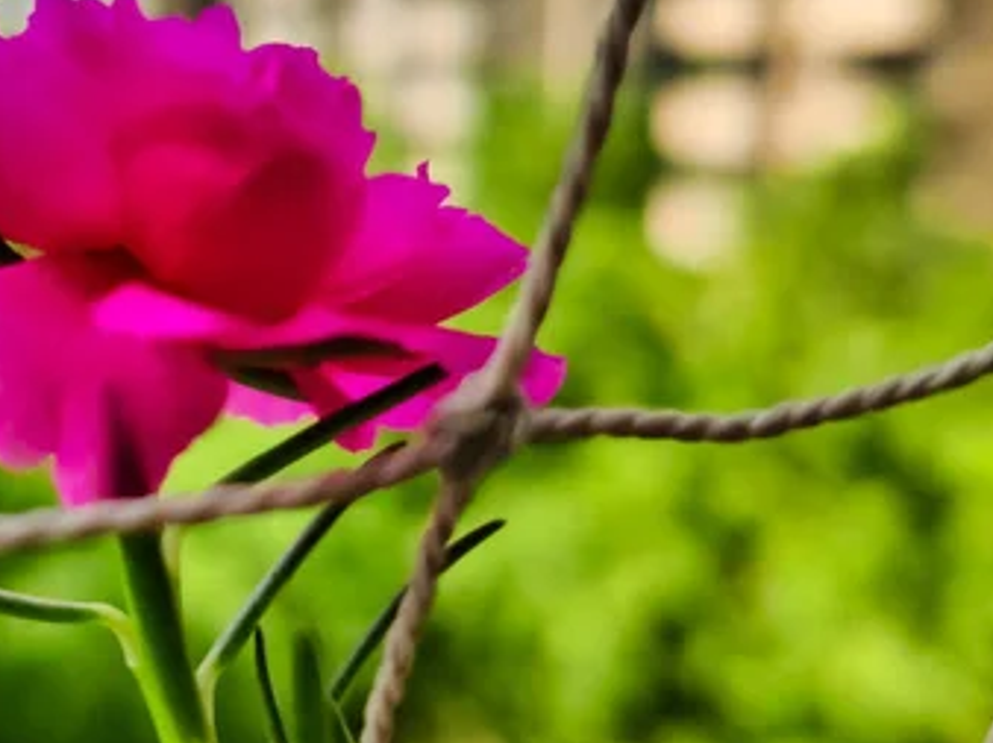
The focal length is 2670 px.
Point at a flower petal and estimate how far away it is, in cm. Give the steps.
Position in the image: (318, 377)
Edges: (95, 318), (553, 394)
Size in the image = √((553 − 95)² + (394 − 318)²) = 464 px
Real size ≈ 2.5 cm
Distance = focal length × real size ÷ size in the image = 2670 × 2.5 ÷ 464 = 14.4 cm
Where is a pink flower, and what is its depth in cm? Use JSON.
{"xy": [160, 230], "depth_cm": 14.3}
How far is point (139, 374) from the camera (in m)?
0.14
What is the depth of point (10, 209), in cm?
14.0
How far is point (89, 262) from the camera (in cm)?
14.4
